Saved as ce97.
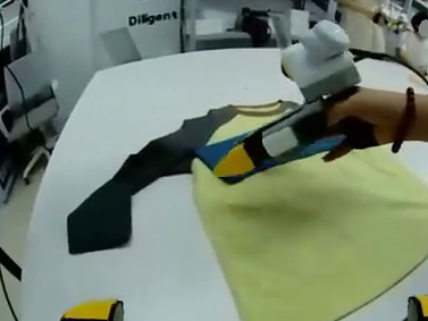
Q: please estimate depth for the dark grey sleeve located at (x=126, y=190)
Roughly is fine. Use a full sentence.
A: Measured from the camera, the dark grey sleeve located at (x=126, y=190) is 313 mm away.
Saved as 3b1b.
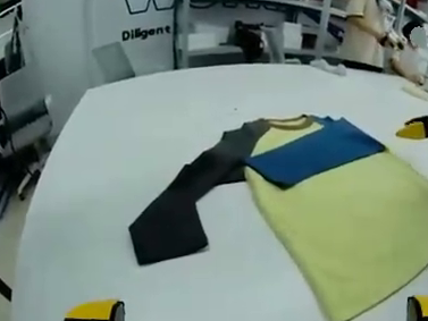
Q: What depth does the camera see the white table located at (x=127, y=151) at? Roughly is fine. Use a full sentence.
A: The camera is separated from the white table located at (x=127, y=151) by 461 mm.
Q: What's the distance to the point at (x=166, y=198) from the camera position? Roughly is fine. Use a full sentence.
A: The range from the camera to the point at (x=166, y=198) is 328 mm.
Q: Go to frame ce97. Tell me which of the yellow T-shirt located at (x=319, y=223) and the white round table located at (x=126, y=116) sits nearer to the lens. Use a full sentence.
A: Weighing the yellow T-shirt located at (x=319, y=223) against the white round table located at (x=126, y=116) for camera distance, the nearer is the yellow T-shirt.
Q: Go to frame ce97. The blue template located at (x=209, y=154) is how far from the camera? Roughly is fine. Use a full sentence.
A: Measured from the camera, the blue template located at (x=209, y=154) is 364 mm away.
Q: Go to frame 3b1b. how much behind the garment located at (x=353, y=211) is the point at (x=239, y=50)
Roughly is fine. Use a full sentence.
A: The distance from the camera to the point at (x=239, y=50) exceeds that to the garment located at (x=353, y=211) by 1857 mm.
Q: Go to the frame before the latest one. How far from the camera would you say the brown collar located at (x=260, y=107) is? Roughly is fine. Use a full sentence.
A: The z-distance from the camera to the brown collar located at (x=260, y=107) is 509 mm.
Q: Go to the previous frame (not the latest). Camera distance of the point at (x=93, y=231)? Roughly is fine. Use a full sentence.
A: Seen from the camera, the point at (x=93, y=231) lies at a depth of 259 mm.
